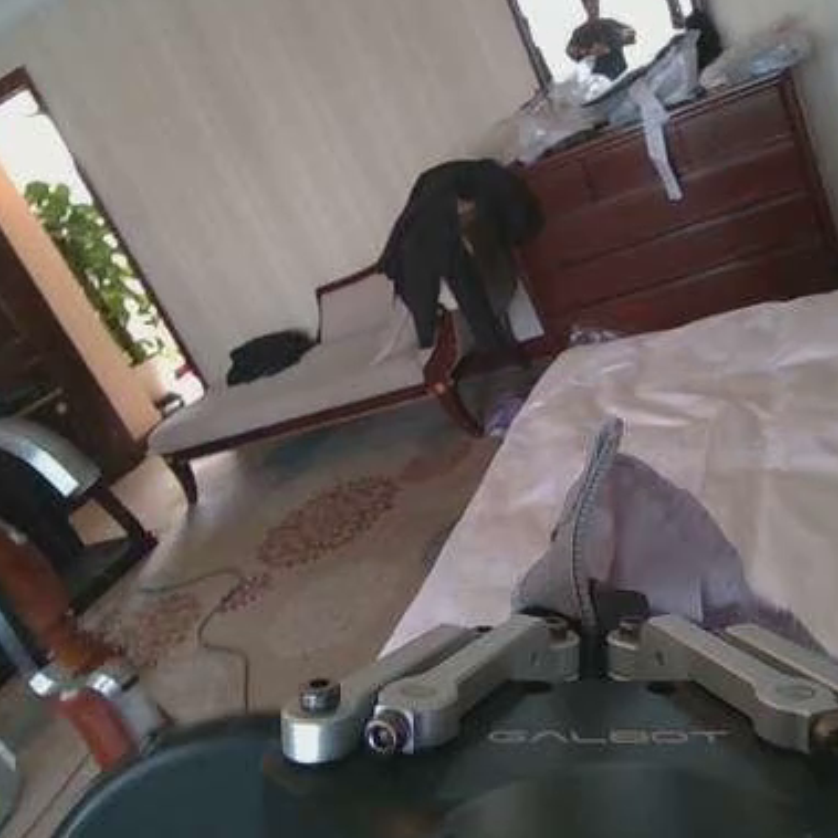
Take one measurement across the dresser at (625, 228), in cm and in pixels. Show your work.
Actual size ≈ 113.1 cm
Opposite edges: (520, 257), (820, 177)
Apparent size = √((820 - 520)² + (257 - 177)²) = 310 px
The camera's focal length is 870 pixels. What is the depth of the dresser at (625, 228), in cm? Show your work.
Distance from the camera = focal length × actual size / apparent size = 870 × 113.1 / 310 = 317.4 cm
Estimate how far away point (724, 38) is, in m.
3.26
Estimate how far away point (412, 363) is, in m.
3.40
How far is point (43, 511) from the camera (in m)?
3.70
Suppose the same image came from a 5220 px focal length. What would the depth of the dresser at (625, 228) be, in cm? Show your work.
Distance from the camera = focal length × actual size / apparent size = 5220 × 113.1 / 310 = 1904.5 cm
